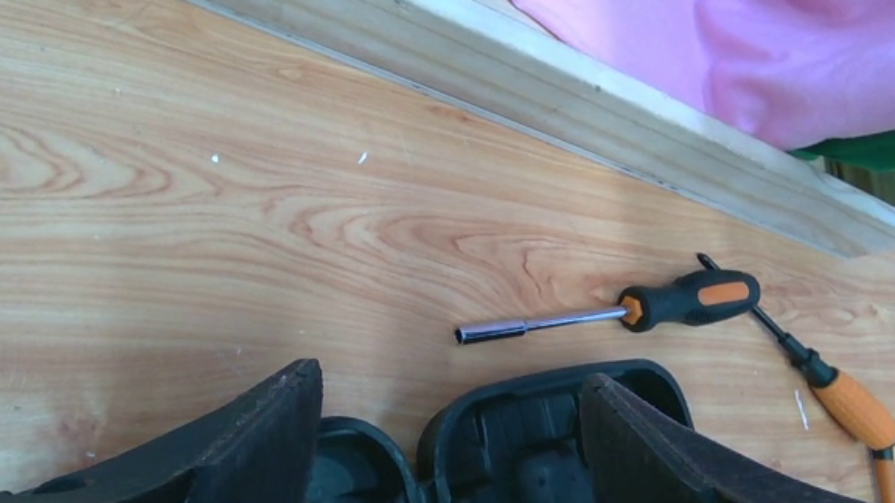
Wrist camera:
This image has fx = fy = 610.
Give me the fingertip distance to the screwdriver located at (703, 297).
22 cm.
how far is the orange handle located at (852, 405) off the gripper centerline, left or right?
Right: 25 cm.
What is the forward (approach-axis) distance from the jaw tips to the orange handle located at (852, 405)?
12 cm.
